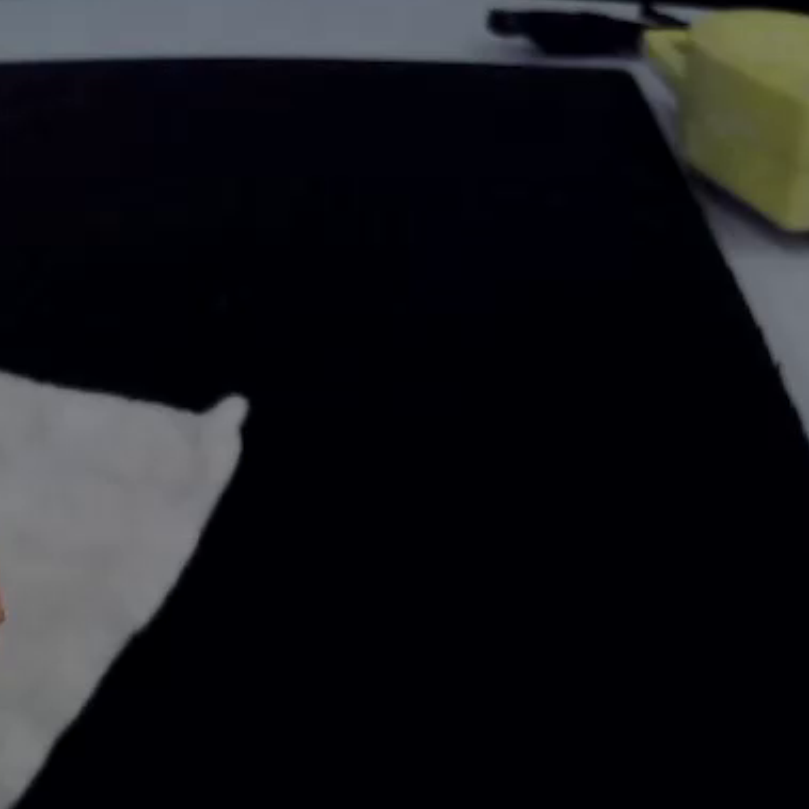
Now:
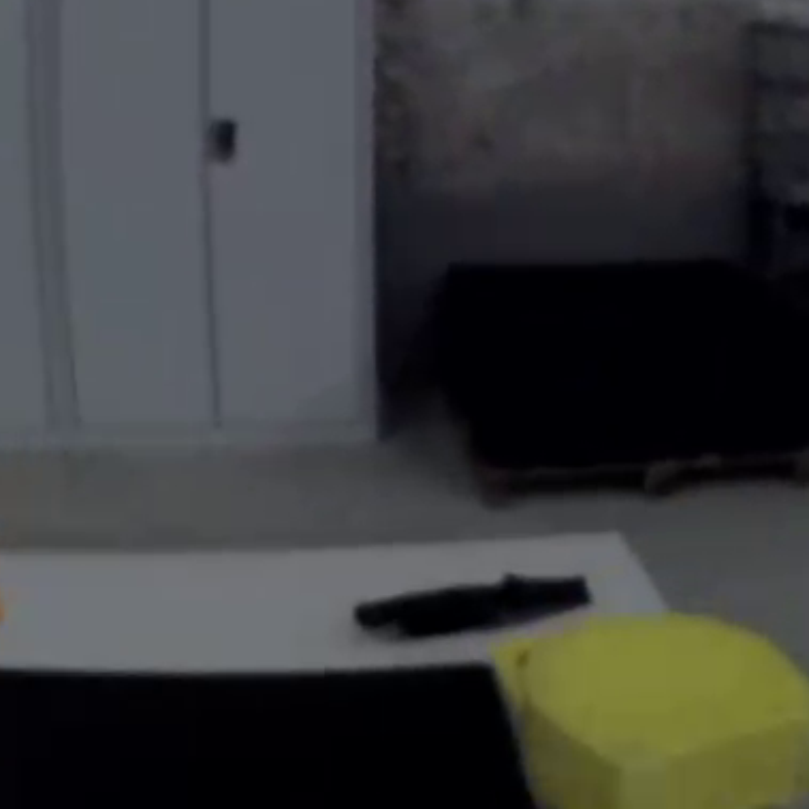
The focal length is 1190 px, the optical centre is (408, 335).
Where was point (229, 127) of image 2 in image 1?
out of view
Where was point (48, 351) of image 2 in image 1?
out of view
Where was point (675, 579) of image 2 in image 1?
hidden
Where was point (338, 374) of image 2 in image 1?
out of view
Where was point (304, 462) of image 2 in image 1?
hidden
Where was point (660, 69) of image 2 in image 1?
out of view
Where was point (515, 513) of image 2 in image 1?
hidden
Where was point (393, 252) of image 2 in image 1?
out of view
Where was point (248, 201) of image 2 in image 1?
out of view
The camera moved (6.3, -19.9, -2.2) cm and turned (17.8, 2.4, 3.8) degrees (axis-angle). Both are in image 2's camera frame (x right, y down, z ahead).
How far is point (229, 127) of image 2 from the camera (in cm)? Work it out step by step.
Match in image 1: out of view, so can't triangulate
Depth ≈ 345.6 cm
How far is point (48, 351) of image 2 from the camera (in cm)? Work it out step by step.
Match in image 1: out of view, so can't triangulate
Depth ≈ 360.5 cm
